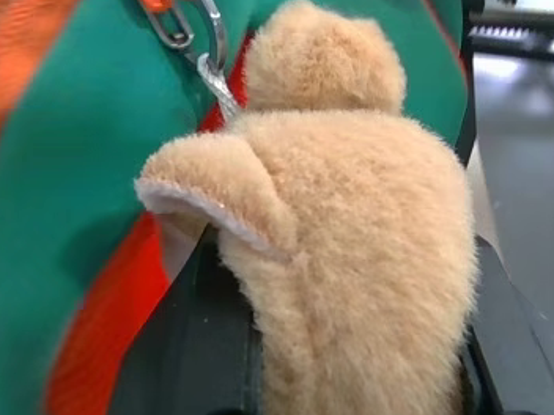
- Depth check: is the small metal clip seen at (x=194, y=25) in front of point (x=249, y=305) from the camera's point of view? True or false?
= False
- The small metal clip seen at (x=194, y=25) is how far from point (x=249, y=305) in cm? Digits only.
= 4.7
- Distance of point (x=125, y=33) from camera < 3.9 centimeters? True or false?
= False
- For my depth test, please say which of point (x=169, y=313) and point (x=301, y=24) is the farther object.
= point (x=301, y=24)
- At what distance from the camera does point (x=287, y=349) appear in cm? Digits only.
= 6.4
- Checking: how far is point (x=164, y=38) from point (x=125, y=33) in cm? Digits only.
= 0.6
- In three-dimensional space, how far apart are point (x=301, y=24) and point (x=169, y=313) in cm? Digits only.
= 4.6
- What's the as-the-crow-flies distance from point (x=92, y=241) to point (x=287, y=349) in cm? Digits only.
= 3.9
